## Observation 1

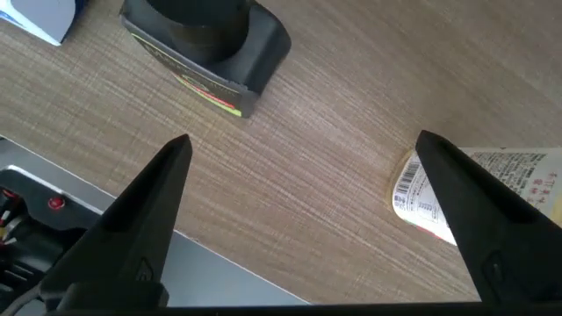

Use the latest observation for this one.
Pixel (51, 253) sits 66.7 centimetres from the camera.
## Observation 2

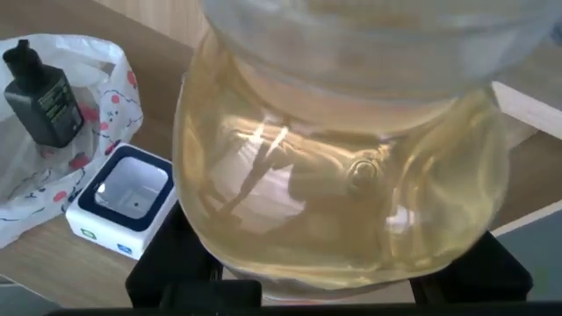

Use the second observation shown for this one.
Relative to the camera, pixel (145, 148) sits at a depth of 42.4 centimetres.
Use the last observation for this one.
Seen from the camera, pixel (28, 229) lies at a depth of 30.4 centimetres.
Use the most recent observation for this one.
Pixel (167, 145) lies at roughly 44.2 centimetres from the camera.
